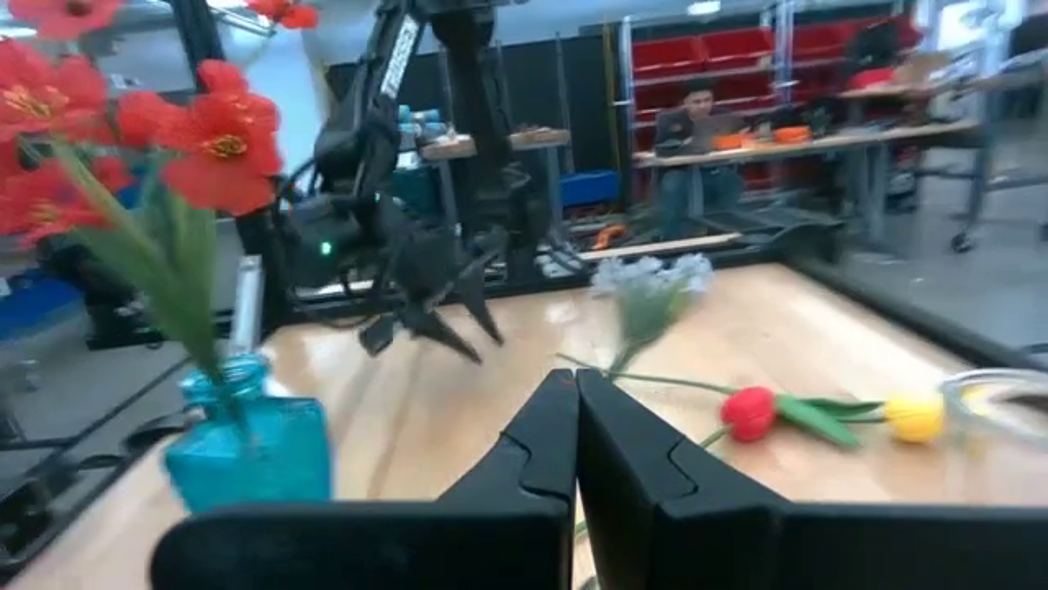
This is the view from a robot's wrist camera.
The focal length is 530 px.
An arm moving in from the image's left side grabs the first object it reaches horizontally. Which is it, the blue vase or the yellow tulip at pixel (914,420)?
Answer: the blue vase
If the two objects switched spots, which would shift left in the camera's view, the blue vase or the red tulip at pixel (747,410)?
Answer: the red tulip
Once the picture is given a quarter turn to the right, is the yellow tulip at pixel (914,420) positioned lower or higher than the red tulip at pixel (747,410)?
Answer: lower
